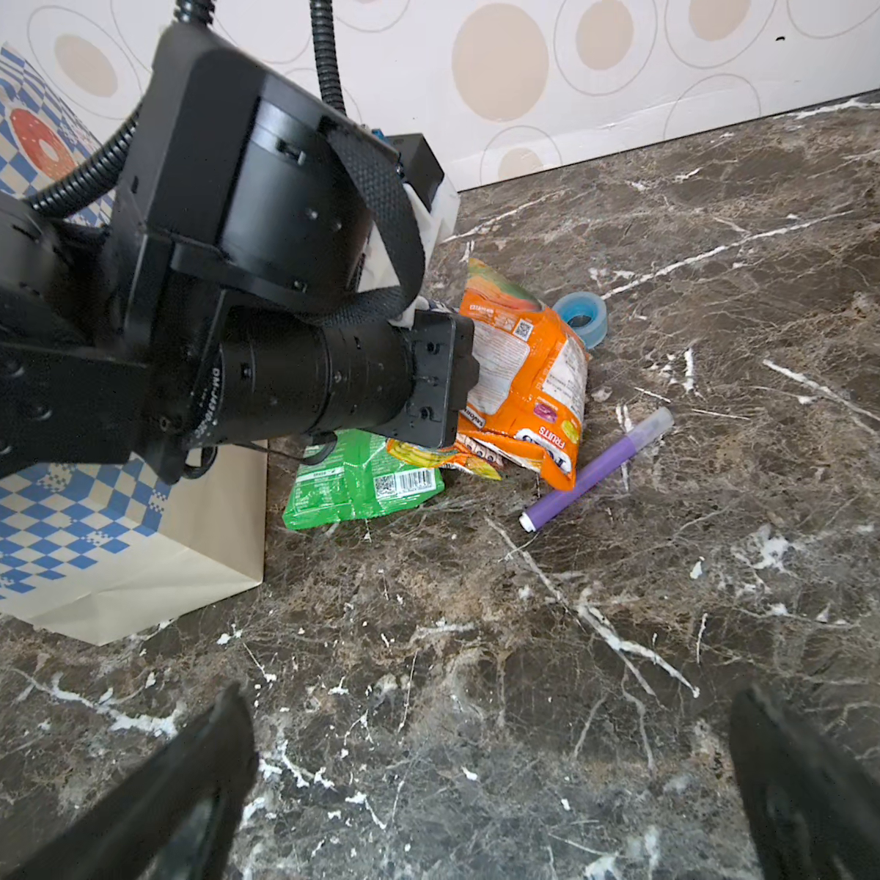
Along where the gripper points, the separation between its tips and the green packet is 9.5 in.
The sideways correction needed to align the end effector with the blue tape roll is 3.1 in right.
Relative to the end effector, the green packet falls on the left.
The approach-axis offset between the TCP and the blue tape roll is 14.4 in.
